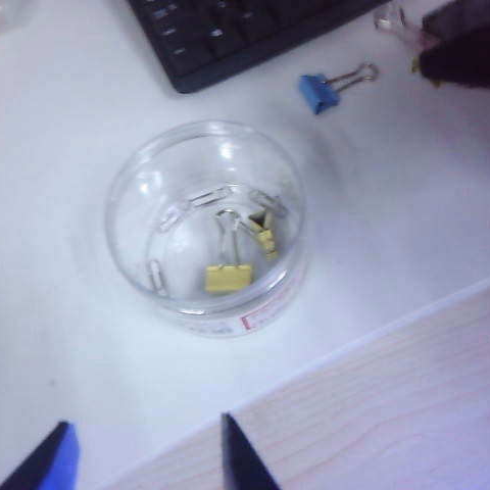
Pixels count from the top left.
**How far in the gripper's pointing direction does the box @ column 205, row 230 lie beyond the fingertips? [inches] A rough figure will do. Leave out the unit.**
8

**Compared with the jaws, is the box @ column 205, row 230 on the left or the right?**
right

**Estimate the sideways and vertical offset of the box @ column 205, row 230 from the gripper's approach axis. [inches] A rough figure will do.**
1 to the right, 2 down

